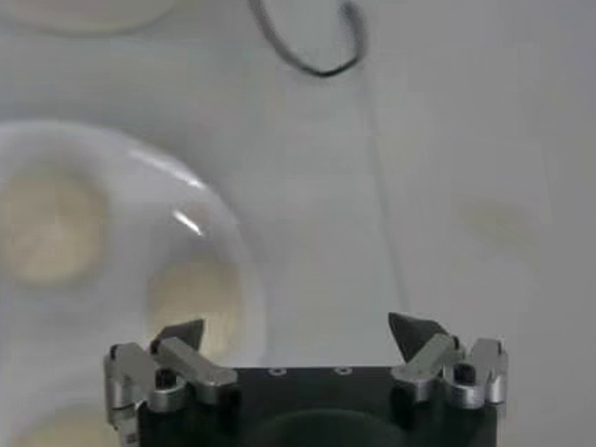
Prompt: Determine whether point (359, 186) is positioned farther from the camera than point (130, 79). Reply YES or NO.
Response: YES.

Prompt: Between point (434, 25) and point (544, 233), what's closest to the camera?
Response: Point (544, 233).

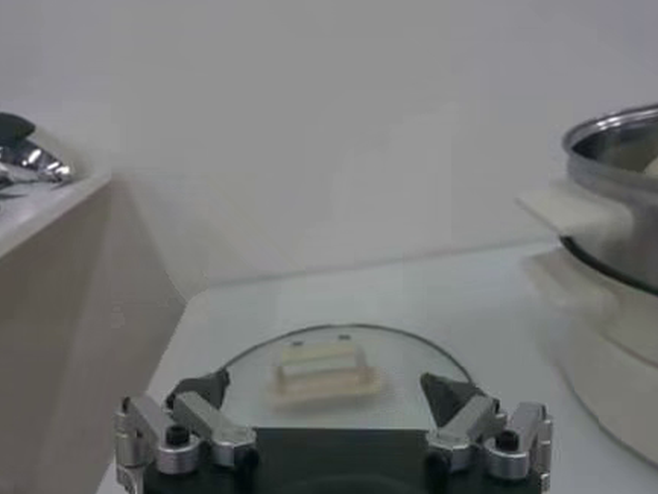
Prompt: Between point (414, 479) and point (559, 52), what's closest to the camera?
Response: Point (414, 479).

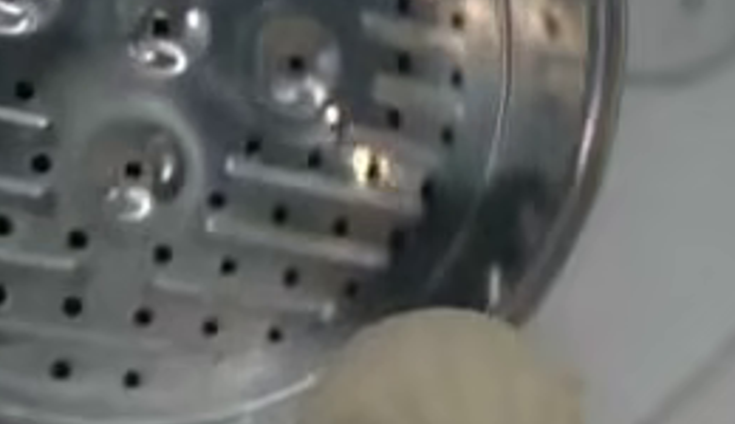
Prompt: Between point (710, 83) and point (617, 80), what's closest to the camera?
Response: Point (617, 80).

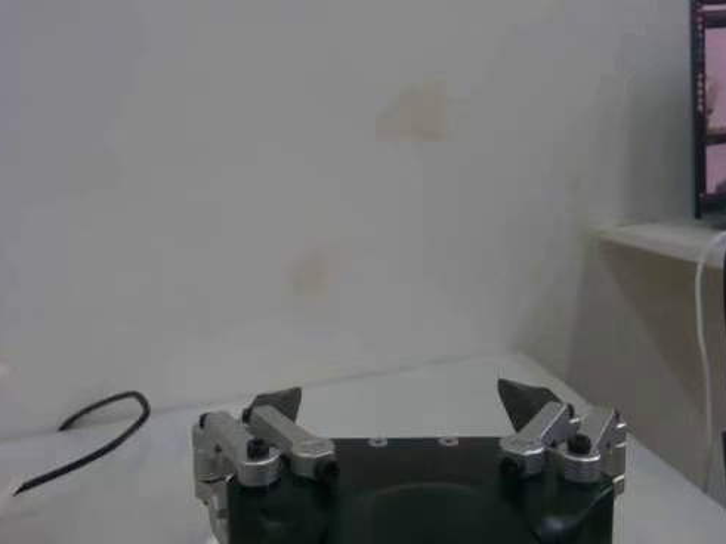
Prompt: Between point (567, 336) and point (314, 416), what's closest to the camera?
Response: Point (314, 416).

